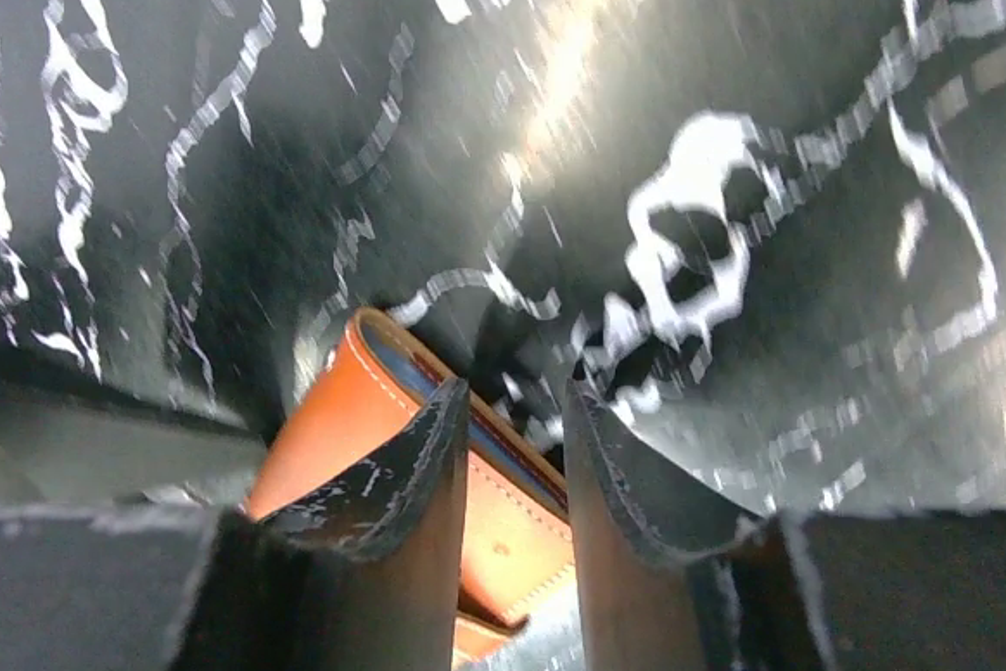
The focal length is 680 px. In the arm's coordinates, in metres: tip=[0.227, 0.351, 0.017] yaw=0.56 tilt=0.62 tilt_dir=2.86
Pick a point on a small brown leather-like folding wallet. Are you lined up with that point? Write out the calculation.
Small brown leather-like folding wallet: at (517, 552)
Where the gripper would land if lowered vertically: (533, 382)
Error right in the image: about 0.002 m
Error up in the image: about -0.039 m
Image right, in the arm's axes = (cos(yaw), sin(yaw)) = (cos(0.56), sin(0.56)) = (0.847, 0.531)
Image up, in the arm's axes = (-sin(yaw), cos(yaw)) = (-0.531, 0.847)
Move = error right * image right + error up * image up = 0.002 * (0.847, 0.531) + (-0.039) * (-0.531, 0.847) = (0.022, -0.032) m
Target = tip + move = (0.227, 0.351) + (0.022, -0.032) = (0.249, 0.319) m
Distance to move = sqrt(0.022^2 + (-0.032)^2) = 0.039 m
Lined up (within 0.02 m)? 0.039 >= 0.02, so no
